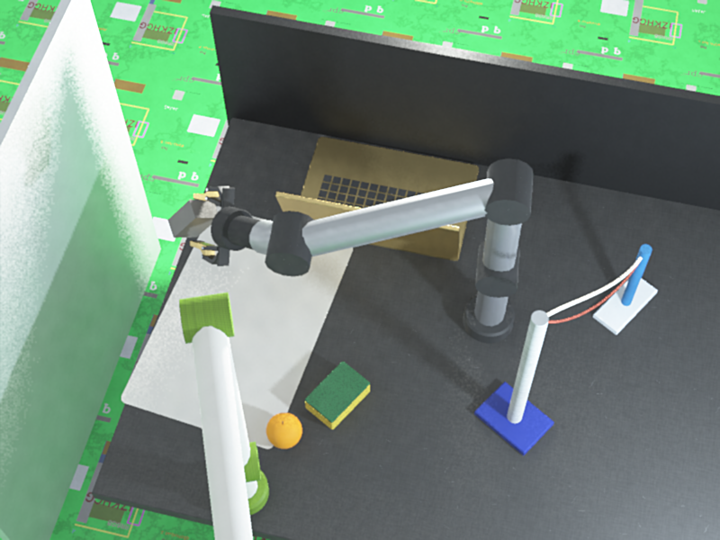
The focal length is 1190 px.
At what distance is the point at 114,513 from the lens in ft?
8.92

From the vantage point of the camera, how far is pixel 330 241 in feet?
6.05

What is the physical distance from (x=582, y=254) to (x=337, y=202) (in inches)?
19.28

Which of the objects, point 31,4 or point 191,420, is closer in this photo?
point 191,420

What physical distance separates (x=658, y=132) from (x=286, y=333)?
0.78 m

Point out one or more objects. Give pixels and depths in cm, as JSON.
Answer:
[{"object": "block", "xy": [192, 219], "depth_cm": 201.3}]

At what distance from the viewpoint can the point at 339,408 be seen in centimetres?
210.0

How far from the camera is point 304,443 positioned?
2105mm

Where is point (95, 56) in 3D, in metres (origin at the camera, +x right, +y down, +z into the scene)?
(-0.529, -0.428, 2.381)

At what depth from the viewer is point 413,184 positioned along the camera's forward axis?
2370mm

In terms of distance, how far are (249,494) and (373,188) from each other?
0.68 metres

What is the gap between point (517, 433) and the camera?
2.10 m

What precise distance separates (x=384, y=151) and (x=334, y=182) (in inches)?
4.98

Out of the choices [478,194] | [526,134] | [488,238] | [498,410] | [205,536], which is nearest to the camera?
[478,194]

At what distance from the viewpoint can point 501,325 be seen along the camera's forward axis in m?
2.18

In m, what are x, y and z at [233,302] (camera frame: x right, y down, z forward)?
(-0.239, 0.062, 2.250)

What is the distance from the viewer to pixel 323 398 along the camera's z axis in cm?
211.0

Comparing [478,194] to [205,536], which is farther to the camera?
[205,536]
